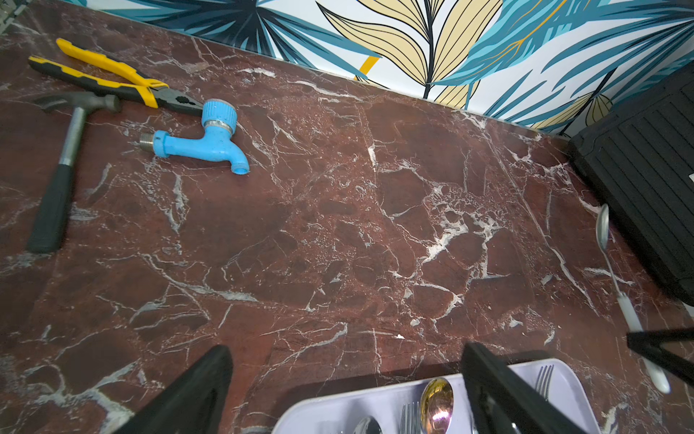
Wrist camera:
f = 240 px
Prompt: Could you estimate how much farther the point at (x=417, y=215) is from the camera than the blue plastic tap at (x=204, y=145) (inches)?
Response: About 3.3 in

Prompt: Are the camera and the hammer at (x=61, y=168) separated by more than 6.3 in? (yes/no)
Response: Yes

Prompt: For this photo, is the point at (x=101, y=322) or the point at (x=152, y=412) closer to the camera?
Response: The point at (x=152, y=412)

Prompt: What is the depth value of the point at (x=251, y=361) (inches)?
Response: About 8.8 in

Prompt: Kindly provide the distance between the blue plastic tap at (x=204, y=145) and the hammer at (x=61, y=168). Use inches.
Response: About 4.9 in

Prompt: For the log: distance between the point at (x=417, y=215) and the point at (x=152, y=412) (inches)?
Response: About 13.4 in

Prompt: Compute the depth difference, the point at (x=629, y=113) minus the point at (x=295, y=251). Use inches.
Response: About 8.0 in

